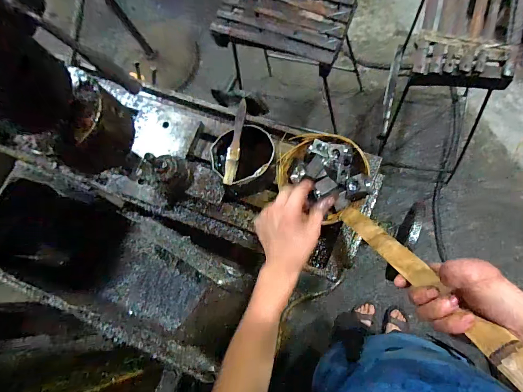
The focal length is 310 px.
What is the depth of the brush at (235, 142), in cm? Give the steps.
Edge pixels: (242, 98), (228, 185)
Actual size parallel to the image plane ≈ 15.0 cm
Size in the image = √((242 − 228)² + (185 − 98)²) = 88 px
Distance from the camera = focal length × actual size ÷ size in the image = 310 × 15.0 ÷ 88 = 52.8 cm
